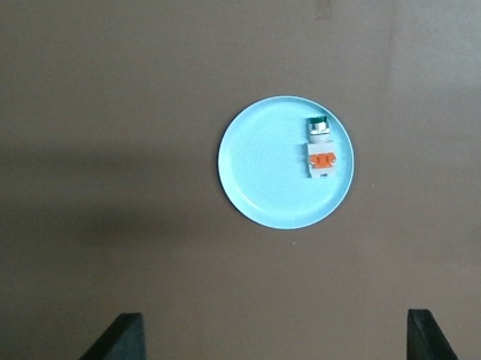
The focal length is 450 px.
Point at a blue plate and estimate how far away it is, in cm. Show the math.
Location: (269, 185)
Edge pixels: (218, 162), (354, 162)
Span in the image = 354 - 218 = 136 px
Actual span: about 18.5 cm
Depth = focal length * actual span / span in the image = 450 * 18.5 / 136 = 61.2 cm
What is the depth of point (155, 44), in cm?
59.4
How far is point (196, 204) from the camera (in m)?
0.629
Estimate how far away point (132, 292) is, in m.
0.647
